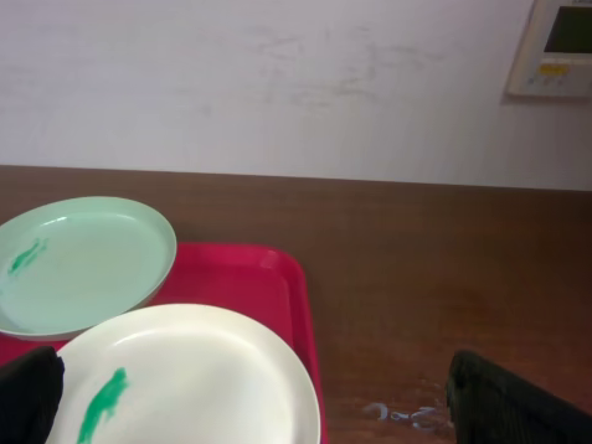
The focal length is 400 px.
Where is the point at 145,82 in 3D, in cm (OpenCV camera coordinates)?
(-20.8, -19.4, 53.6)

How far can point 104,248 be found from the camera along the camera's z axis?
38.7 cm

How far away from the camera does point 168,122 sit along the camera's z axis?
56.6 cm

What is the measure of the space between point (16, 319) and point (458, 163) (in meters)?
0.59

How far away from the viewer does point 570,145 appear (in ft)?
2.05

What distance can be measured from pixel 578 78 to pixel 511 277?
317 mm

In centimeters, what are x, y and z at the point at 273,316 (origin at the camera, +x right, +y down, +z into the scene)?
(-2.0, 8.2, 35.0)

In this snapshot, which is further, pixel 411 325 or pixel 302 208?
pixel 302 208

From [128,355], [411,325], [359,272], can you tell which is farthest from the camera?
[359,272]

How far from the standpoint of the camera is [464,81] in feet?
1.87

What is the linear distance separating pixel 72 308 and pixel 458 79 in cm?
54.5

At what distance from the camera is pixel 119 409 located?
0.25 meters

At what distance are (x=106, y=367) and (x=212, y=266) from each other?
0.15m

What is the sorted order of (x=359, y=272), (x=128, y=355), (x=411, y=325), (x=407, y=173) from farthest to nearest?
(x=407, y=173), (x=359, y=272), (x=411, y=325), (x=128, y=355)

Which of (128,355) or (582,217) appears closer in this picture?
(128,355)

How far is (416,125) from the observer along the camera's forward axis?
0.60 m

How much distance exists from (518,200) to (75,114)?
65.2 cm

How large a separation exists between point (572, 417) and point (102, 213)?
429mm

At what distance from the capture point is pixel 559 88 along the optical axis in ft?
1.89

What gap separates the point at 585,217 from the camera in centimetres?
57.7

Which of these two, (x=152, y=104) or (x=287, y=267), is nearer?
(x=287, y=267)

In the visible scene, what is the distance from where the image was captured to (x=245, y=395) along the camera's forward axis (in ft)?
0.89

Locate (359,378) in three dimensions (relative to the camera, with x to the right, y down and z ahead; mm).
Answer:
(46, 116, 304)
